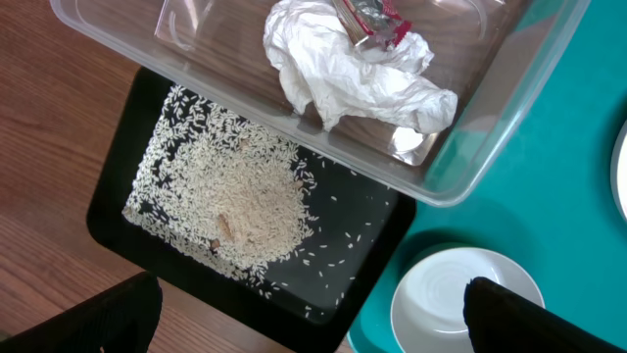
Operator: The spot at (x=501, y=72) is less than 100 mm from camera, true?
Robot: No
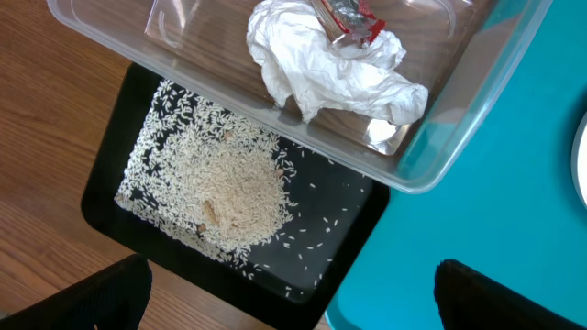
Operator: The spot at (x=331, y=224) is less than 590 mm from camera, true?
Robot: Yes
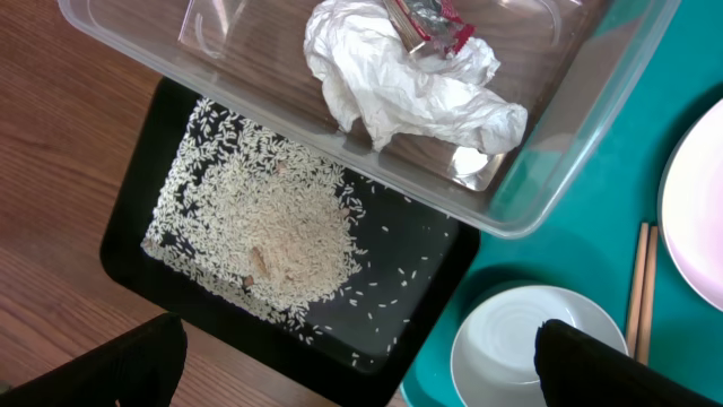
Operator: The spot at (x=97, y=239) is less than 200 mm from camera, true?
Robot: No
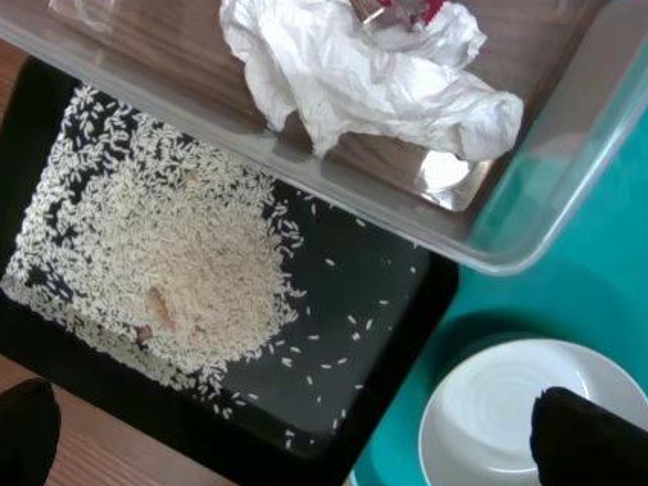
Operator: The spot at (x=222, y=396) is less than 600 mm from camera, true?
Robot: Yes
